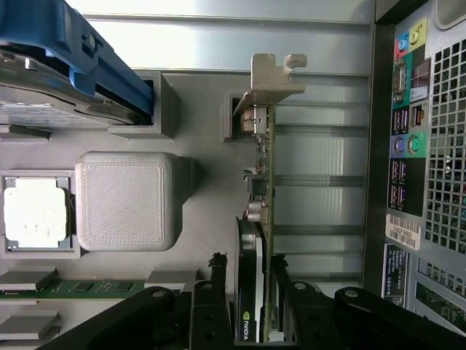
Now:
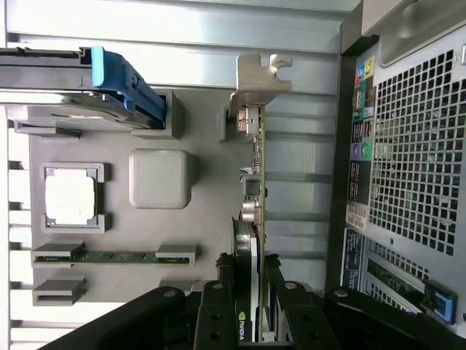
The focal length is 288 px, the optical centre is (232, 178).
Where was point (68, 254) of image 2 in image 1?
[33, 287]
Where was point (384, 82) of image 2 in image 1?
[445, 50]
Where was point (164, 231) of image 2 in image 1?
[157, 253]
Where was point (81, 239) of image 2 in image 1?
[52, 265]
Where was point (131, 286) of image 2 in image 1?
hidden
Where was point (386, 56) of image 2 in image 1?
[447, 14]
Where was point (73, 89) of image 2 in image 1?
out of view
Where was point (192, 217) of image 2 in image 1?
[191, 234]
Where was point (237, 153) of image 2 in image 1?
[245, 153]
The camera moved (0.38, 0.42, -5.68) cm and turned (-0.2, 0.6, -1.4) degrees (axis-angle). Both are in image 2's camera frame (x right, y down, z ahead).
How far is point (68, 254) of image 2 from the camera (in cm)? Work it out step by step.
Same point in image 1: (33, 287)
Lens distortion: small
With the camera's turn undone = (33, 287) rotated by (0.2, -0.6, 1.4) degrees = (26, 282)
Shift in x = 26 - 68 = -42 px
Pixels from centre = 26 - 232 = -206 px
Depth = (focal length * move right - pixels from centre * move ahead) / shift = (288 * 0.38 - (-206) * (-5.68)) / (-42) = (109.44 - 1170.08) / (-42) = -1060.64 / (-42) = 25.3 cm
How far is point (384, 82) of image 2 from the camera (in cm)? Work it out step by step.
Same point in image 1: (445, 50)
Lens distortion: small
With the camera's turn undone = (445, 50) rotated by (0.2, -0.6, 1.4) degrees = (444, 55)
Shift in x = 444 - 384 = 60 px
Pixels from centre = 444 - 232 = 212 px
Depth = (focal length * move right - pixels from centre * move ahead) / shift = (288 * 0.38 - 212 * (-5.68)) / 60 = (109.44 - (-1204.16)) / 60 = 1313.6 / 60 = 21.9 cm
